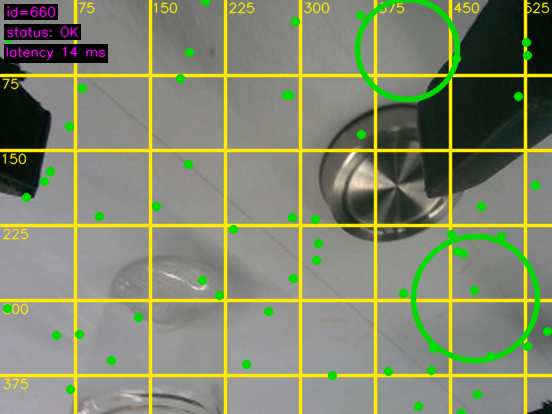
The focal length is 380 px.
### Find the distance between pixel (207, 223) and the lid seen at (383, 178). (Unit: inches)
3.9

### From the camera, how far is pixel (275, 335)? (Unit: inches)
11.3

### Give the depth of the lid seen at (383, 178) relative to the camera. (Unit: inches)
7.4

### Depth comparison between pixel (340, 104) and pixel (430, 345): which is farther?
pixel (430, 345)

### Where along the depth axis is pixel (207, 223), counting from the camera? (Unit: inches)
8.4

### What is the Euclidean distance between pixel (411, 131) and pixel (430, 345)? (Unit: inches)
8.7

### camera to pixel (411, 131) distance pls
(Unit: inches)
6.9

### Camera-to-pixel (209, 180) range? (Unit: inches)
7.7

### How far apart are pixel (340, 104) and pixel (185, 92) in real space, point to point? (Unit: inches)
2.8

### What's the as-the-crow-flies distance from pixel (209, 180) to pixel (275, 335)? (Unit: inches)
5.8

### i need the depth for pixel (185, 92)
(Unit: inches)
6.6

